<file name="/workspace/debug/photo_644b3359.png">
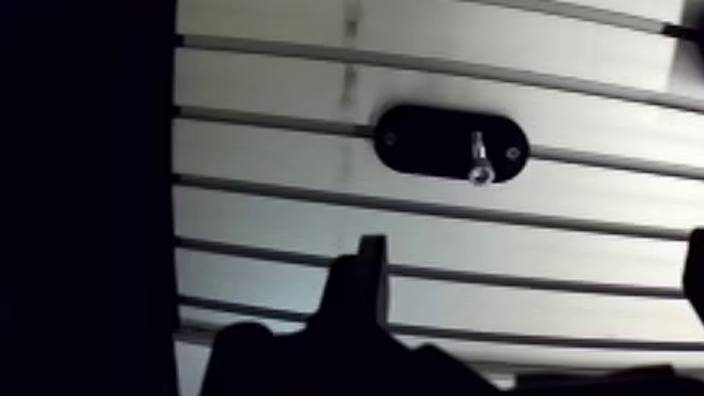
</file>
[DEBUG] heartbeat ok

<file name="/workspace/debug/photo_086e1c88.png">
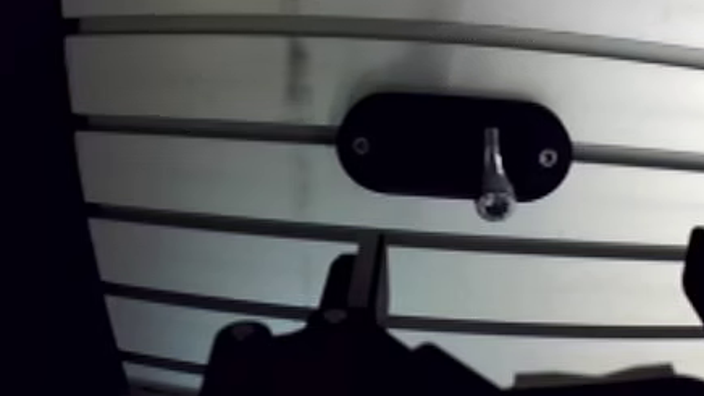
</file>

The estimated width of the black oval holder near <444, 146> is 4.4 cm.
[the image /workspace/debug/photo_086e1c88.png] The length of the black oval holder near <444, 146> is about 10.4 cm.
